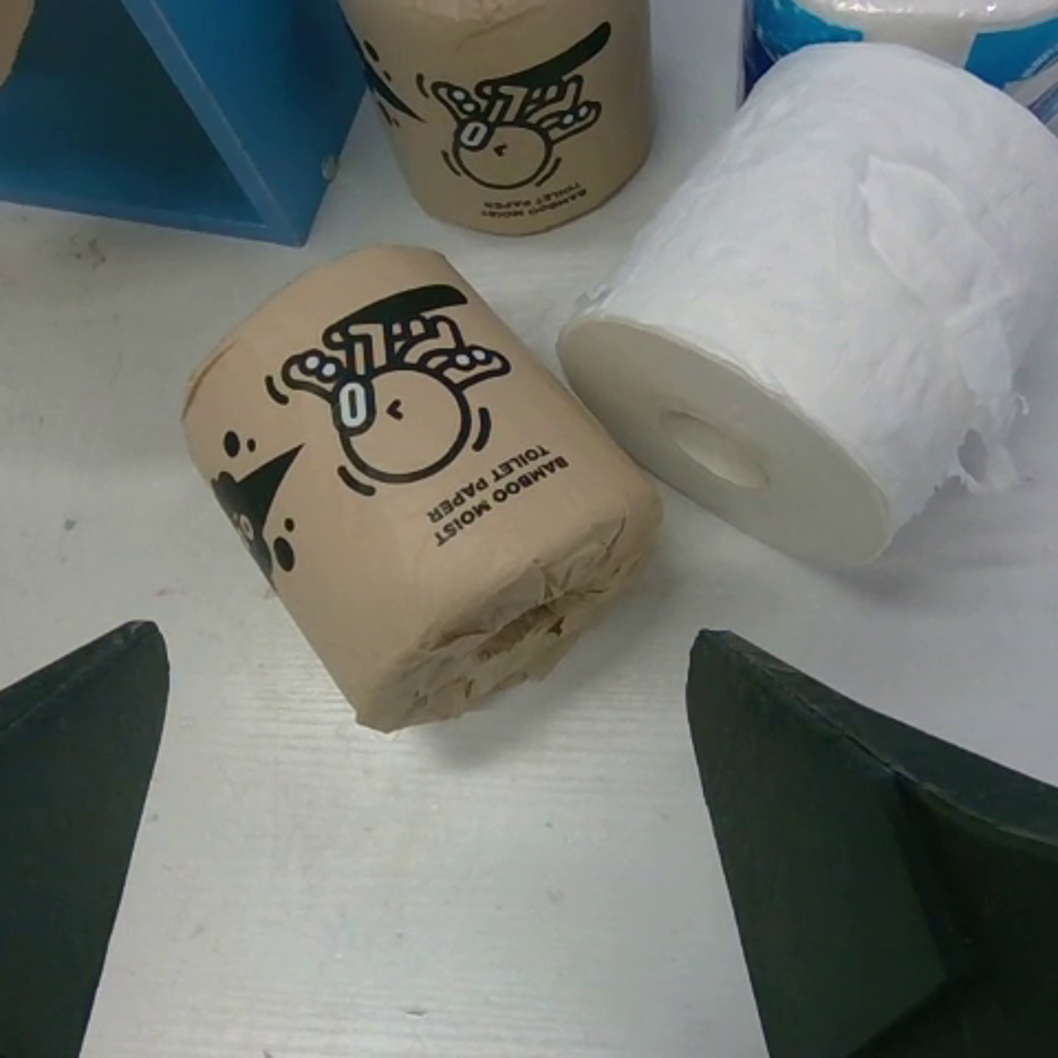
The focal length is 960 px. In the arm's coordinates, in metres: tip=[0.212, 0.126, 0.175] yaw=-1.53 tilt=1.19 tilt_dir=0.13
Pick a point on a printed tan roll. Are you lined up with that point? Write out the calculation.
Printed tan roll: at (439, 505)
Going straight down, the gripper lands at: (548, 741)
Offset right in the picture ≈ -0.015 m
Offset up in the picture ≈ 0.051 m
Picture right, in the arm's axes = (cos(yaw), sin(yaw)) = (cos(-1.53), sin(-1.53)) = (0.041, -0.999)
Picture up, in the arm's axes = (-sin(yaw), cos(yaw)) = (0.999, 0.041)
Move = offset right × picture right + offset up × picture up = -0.015 × (0.041, -0.999) + 0.051 × (0.999, 0.041) = (0.050, 0.017) m
Target = tip + move = (0.212, 0.126) + (0.050, 0.017) = (0.262, 0.143) m
Length of the move = √(0.050² + 0.017²) = 0.053 m
Lined up (within 0.02 m)? 0.053 ≥ 0.02, so no
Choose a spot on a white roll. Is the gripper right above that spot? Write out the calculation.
White roll: at (796, 342)
Going straight down, the gripper lands at: (548, 741)
Offset right in the picture ≈ 0.073 m
Offset up in the picture ≈ 0.083 m
Picture right, in the arm's axes = (cos(yaw), sin(yaw)) = (cos(-1.53), sin(-1.53)) = (0.041, -0.999)
Picture up, in the arm's axes = (-sin(yaw), cos(yaw)) = (0.999, 0.041)
Move = offset right × picture right + offset up × picture up = 0.073 × (0.041, -0.999) + 0.083 × (0.999, 0.041) = (0.086, -0.070) m
Target = tip + move = (0.212, 0.126) + (0.086, -0.070) = (0.298, 0.056) m
Length of the move = √(0.086² + (-0.070)²) = 0.111 m
Lined up (within 0.02 m)? 0.111 ≥ 0.02, so no
